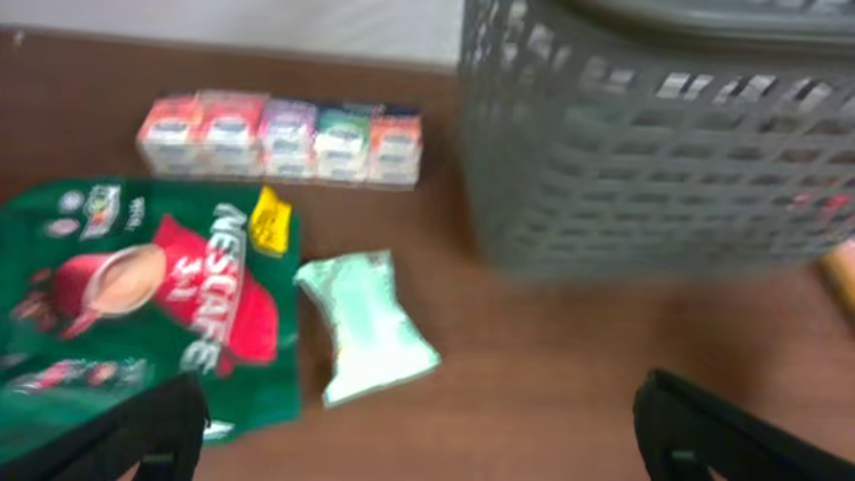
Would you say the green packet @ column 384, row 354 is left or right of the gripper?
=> Left, judging by the image.
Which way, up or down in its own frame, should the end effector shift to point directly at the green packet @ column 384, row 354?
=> Move down.
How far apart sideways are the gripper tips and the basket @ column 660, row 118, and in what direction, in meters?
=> Maybe 0.123 meters right.
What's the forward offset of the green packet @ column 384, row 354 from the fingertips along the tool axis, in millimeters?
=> 183 millimeters.
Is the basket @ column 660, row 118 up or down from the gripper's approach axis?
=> Shift up.
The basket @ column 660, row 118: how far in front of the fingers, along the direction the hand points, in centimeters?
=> About 16.2 centimeters, forward only.
